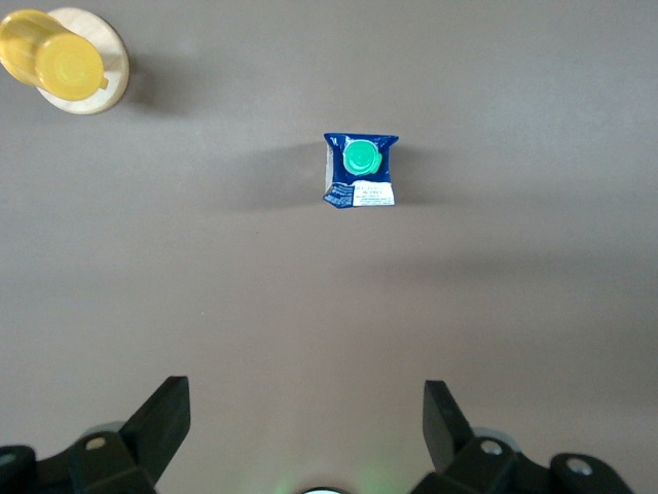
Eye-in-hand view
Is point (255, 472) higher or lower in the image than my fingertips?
lower
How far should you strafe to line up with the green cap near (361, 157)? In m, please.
0.037 meters right
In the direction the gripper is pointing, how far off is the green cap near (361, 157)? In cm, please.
~21.7 centimeters
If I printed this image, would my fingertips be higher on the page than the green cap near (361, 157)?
no
